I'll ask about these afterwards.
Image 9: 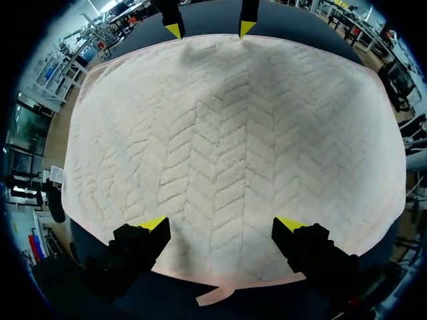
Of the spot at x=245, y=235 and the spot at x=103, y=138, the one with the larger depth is the spot at x=103, y=138.
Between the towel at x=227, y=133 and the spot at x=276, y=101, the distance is 66 mm.
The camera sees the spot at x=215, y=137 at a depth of 131 mm.
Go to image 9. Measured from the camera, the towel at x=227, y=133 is 131 mm away.
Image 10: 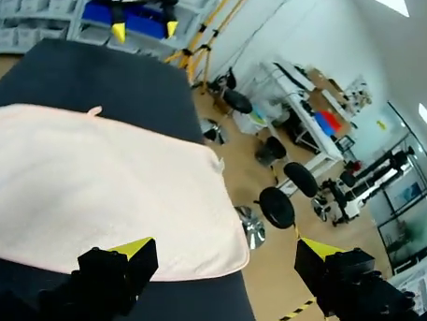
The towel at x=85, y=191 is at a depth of 307 mm.
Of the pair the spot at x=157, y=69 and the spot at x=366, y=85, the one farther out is the spot at x=366, y=85.
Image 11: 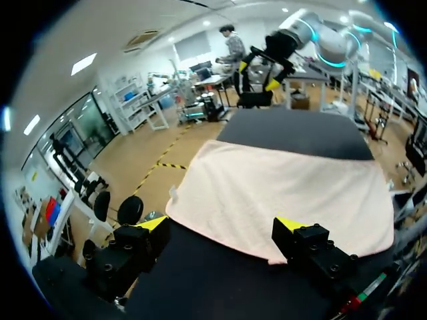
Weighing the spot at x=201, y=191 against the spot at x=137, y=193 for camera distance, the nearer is the spot at x=201, y=191.
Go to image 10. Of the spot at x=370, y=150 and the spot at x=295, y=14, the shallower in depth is the spot at x=295, y=14.
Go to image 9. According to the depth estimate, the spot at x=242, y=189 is 123 mm from the camera.
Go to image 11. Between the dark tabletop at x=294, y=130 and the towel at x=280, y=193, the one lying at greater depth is the dark tabletop.
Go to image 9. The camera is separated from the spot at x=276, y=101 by 132 mm.
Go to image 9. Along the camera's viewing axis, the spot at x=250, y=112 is 133 mm out.
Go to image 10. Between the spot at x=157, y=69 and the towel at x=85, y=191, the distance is 556 mm.
